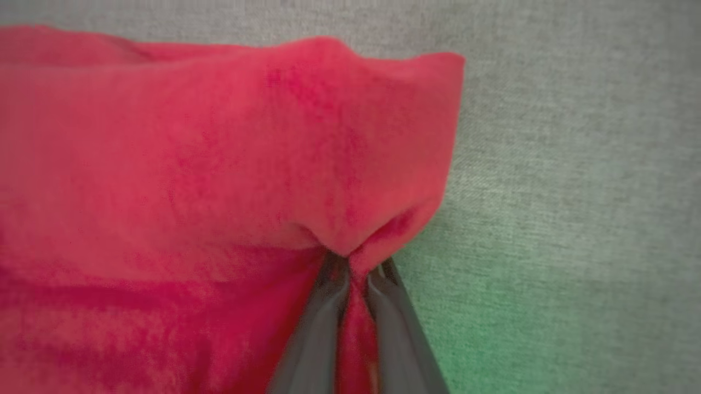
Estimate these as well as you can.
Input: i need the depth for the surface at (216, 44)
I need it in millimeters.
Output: 101 mm
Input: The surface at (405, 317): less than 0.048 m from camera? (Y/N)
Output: N
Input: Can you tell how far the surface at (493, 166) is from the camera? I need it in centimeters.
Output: 8.9 cm
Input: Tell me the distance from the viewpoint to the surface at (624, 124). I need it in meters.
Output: 0.084 m
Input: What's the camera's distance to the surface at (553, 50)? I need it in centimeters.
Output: 8.7 cm
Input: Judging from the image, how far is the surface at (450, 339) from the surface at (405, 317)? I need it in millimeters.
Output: 41 mm
